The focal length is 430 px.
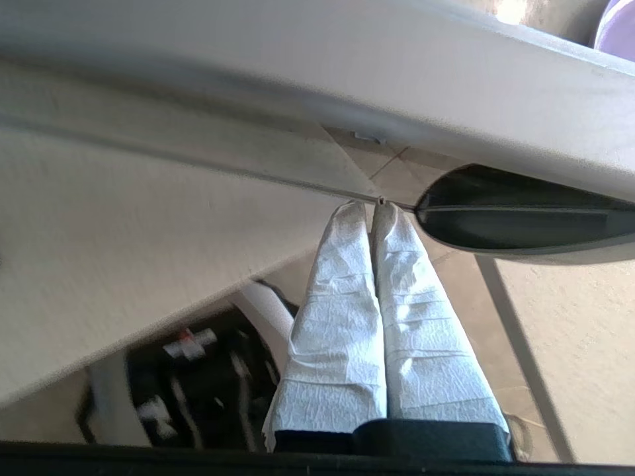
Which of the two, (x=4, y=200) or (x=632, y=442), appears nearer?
(x=4, y=200)

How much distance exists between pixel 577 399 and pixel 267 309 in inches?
27.06

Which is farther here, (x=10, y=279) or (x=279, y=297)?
(x=279, y=297)

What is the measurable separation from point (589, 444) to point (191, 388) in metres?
0.840

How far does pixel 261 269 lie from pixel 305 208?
65 mm

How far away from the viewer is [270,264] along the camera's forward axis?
14.62 inches

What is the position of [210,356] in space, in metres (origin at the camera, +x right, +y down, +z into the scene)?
(-0.258, 0.286, 1.021)

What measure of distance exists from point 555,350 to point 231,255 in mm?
345

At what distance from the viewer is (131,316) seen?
35.4cm

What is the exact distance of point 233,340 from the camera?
1.024m

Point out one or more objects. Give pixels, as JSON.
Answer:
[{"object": "curved handle", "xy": [561, 225]}]

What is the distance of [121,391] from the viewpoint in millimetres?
982

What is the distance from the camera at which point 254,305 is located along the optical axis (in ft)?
3.273

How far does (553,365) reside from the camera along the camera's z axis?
1.428 ft

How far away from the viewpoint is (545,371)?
0.434 m

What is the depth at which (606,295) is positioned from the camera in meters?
0.439

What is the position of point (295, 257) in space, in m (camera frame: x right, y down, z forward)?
(-0.020, 0.017, 0.374)

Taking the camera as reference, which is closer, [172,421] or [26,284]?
[26,284]
